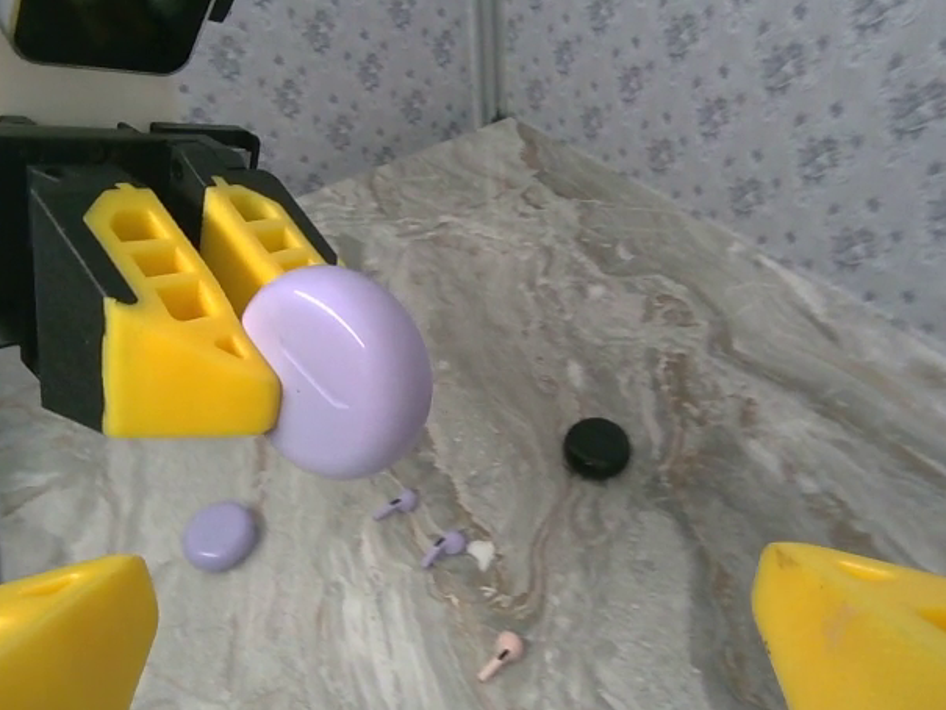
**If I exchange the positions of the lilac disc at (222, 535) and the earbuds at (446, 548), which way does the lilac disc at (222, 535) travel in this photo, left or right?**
right

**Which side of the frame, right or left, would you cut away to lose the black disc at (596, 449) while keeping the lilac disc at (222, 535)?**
right

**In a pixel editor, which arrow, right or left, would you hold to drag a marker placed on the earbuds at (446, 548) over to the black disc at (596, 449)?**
right

